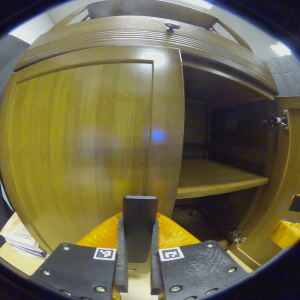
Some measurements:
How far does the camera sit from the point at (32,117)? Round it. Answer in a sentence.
Measured from the camera, the point at (32,117) is 4 in away.
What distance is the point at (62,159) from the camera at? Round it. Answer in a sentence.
The camera depth at the point at (62,159) is 4 in.
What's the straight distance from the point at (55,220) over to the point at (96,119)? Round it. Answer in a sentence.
A string stretched from the point at (55,220) to the point at (96,119) would measure 7 in.
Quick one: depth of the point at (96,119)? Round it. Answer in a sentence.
Seen from the camera, the point at (96,119) lies at a depth of 4 in.
